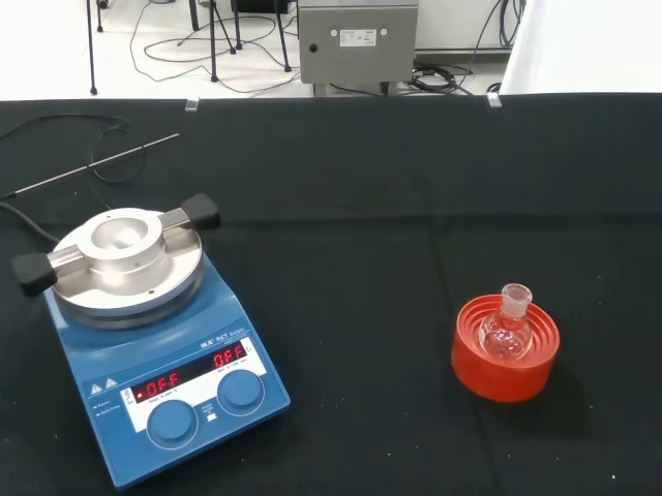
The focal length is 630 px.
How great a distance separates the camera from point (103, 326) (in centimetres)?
58.1

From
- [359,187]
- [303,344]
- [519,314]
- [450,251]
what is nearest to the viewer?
[519,314]

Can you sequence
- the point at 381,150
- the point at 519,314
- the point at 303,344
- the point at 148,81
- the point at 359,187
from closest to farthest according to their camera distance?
1. the point at 519,314
2. the point at 303,344
3. the point at 359,187
4. the point at 381,150
5. the point at 148,81

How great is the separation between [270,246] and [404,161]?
0.264m

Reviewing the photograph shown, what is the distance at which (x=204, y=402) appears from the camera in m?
0.552

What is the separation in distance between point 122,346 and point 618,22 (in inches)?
52.44

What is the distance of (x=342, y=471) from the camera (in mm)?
545

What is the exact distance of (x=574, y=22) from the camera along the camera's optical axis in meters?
1.553

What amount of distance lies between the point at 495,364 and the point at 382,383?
0.365 ft

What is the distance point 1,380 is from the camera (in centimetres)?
61.3

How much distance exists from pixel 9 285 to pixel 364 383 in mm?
414

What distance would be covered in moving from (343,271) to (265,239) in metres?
0.112

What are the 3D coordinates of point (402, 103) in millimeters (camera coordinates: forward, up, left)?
(1049, 241, -115)

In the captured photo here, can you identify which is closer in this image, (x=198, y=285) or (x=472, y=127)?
(x=198, y=285)

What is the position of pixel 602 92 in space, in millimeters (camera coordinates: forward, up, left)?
(1085, 267, -457)

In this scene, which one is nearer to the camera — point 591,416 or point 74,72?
point 591,416

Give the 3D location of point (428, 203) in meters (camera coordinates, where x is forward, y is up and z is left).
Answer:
(0.840, 0.061, -0.126)

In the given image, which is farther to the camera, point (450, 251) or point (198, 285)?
point (450, 251)

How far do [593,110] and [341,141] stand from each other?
0.423 metres

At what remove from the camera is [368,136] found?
967 mm

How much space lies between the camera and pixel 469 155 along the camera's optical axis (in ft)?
3.050

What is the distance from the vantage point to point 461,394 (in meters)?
0.606

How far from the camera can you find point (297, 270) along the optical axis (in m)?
0.735
